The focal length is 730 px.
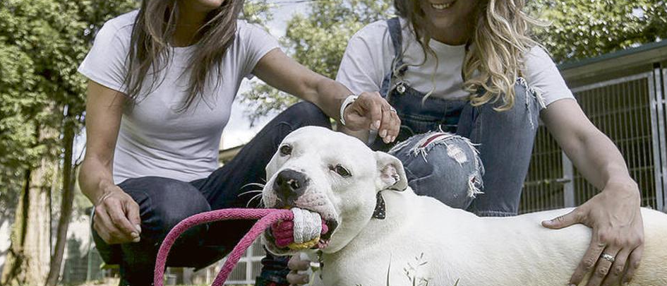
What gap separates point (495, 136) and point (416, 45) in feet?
1.81

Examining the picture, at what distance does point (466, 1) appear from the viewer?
117 inches

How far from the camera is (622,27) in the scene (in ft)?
50.3

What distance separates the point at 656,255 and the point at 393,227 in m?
0.79

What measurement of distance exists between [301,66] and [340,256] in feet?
4.07

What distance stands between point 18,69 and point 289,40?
1051 cm

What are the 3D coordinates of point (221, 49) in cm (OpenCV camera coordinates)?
(-51, -43, 328)

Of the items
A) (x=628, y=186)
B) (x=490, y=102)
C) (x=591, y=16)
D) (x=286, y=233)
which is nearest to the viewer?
(x=286, y=233)

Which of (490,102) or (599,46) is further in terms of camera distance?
(599,46)

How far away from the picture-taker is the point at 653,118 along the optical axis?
30.3 feet

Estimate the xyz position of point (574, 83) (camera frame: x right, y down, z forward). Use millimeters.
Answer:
(3451, -853, 10635)

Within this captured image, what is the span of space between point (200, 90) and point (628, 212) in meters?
1.84

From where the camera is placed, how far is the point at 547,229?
2329 millimetres

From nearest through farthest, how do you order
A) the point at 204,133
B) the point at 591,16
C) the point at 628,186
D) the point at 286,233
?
1. the point at 286,233
2. the point at 628,186
3. the point at 204,133
4. the point at 591,16

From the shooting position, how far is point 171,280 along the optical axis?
15728 millimetres

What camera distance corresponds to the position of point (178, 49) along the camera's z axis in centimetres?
332

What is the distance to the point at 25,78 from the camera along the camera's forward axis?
12500 millimetres

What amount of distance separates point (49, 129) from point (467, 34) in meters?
11.8

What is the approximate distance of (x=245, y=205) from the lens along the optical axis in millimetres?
3241

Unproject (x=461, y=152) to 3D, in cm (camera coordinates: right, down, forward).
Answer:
(47, 3, 271)

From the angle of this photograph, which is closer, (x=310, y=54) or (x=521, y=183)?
(x=521, y=183)

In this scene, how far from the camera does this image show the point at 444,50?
3099 millimetres

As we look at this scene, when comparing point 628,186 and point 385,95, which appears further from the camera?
point 385,95
